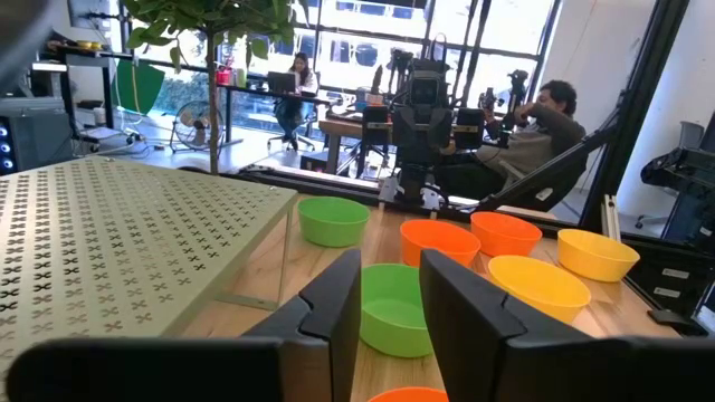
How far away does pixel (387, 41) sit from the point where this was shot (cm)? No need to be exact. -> 420 cm
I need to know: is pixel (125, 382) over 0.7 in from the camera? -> yes
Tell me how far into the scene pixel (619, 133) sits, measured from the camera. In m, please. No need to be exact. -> 0.67 m
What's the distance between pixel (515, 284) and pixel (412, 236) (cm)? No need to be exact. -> 17 cm
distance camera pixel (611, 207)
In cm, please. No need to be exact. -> 69 cm
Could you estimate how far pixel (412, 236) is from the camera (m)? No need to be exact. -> 0.58 m
